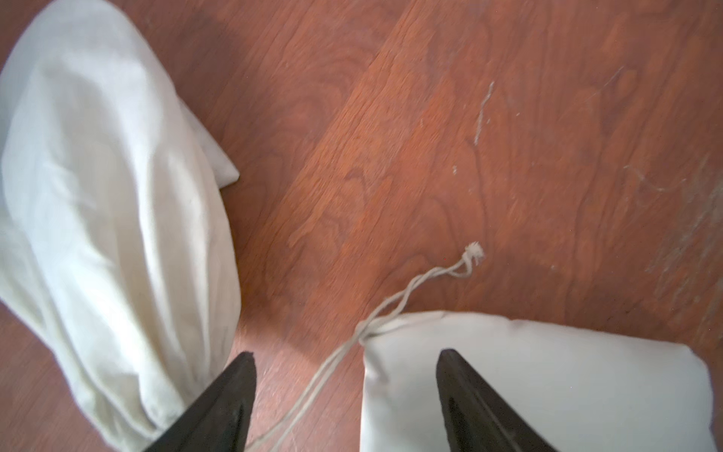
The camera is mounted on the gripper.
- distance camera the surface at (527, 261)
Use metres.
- approx. 0.176 metres
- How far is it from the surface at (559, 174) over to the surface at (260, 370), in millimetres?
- approx. 252 millimetres
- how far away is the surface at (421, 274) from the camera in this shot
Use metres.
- approx. 0.179 metres
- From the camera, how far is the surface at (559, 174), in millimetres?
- approx. 186 millimetres
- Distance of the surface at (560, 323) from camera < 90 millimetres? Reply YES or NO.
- NO
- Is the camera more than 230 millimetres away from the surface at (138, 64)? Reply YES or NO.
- NO
